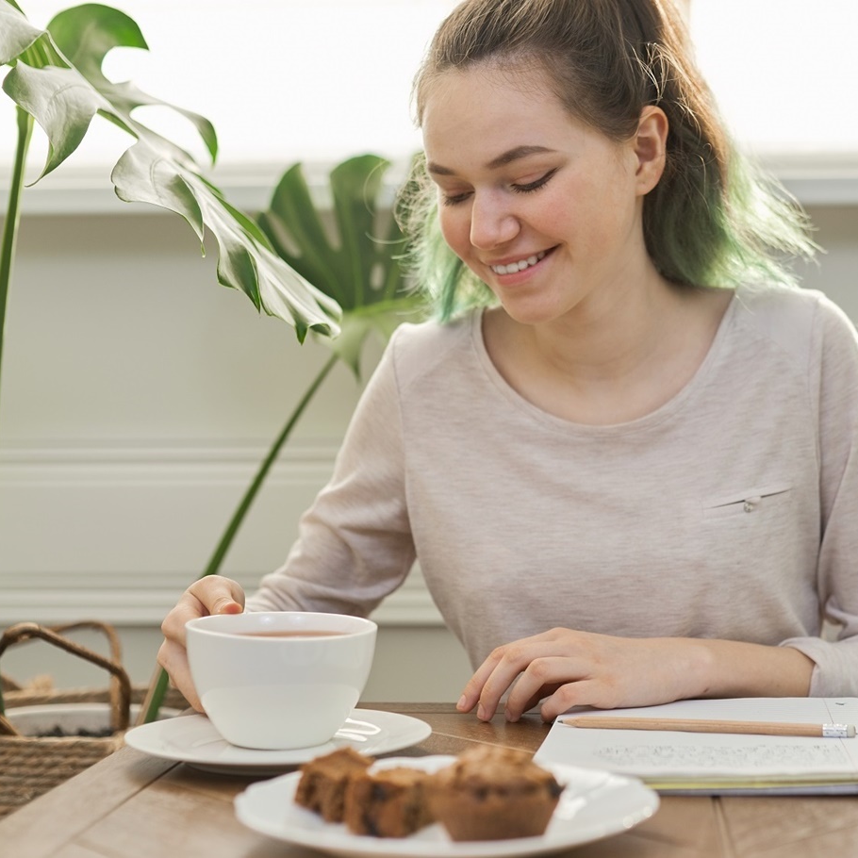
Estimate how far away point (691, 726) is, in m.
0.808
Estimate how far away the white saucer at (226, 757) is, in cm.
78.8
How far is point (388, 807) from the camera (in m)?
0.573
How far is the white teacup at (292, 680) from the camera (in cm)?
75.6
